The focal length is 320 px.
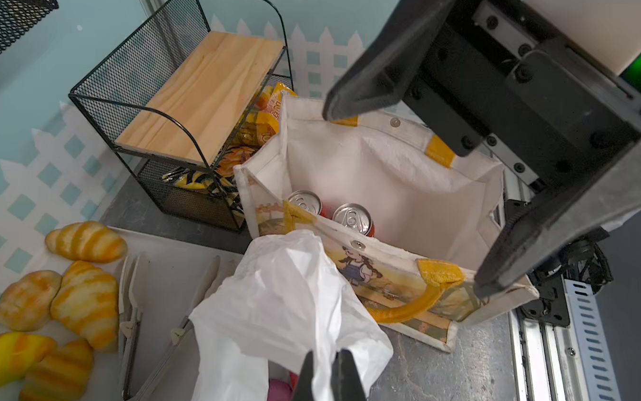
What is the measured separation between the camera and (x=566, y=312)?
466mm

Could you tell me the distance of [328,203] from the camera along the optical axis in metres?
0.495

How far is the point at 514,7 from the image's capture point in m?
0.141

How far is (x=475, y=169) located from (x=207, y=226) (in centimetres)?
43.8

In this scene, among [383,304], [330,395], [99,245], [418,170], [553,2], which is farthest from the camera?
[99,245]

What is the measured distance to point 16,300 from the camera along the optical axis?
1.520 ft

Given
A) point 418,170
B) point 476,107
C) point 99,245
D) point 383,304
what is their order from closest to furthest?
point 476,107
point 418,170
point 383,304
point 99,245

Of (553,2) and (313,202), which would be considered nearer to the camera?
(553,2)

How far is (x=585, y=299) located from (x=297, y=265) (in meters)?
0.561

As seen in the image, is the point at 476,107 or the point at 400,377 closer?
the point at 476,107

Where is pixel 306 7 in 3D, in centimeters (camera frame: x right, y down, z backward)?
(-2.7, -34.6, -60.0)

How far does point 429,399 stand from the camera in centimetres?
42.4

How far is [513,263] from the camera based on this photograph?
0.362 feet

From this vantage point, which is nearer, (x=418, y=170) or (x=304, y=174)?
(x=418, y=170)

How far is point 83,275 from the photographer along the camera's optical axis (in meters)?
0.486

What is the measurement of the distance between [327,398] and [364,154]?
404mm

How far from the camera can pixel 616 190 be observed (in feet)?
0.361

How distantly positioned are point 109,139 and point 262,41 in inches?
11.85

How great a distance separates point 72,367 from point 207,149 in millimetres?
313

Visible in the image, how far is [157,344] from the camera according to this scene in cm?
46.0

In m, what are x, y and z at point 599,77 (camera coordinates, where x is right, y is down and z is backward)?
(0.115, -0.047, -0.126)

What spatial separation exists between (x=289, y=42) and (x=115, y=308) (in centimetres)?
54.7

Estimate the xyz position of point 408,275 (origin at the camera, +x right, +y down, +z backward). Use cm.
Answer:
(10.3, 8.1, -37.3)
